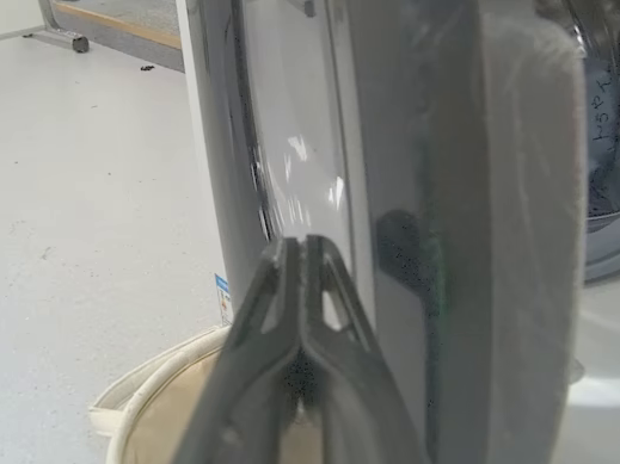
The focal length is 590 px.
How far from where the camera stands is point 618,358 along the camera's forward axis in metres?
0.388

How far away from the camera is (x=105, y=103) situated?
5.066 ft

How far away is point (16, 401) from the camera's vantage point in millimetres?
755

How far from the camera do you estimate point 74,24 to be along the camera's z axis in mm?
1954

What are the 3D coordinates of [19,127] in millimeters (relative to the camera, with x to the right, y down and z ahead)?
(-718, -258, 1418)

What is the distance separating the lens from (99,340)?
845mm

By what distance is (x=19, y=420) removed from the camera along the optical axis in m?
0.731

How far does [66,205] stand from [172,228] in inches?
9.07

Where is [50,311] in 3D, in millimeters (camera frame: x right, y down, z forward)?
(-388, 119, 886)

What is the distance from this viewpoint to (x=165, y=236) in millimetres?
1050

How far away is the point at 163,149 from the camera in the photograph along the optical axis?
4.330 feet

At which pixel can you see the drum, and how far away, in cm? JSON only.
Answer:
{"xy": [615, 18], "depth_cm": 30.1}

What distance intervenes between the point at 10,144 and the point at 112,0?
0.882 meters
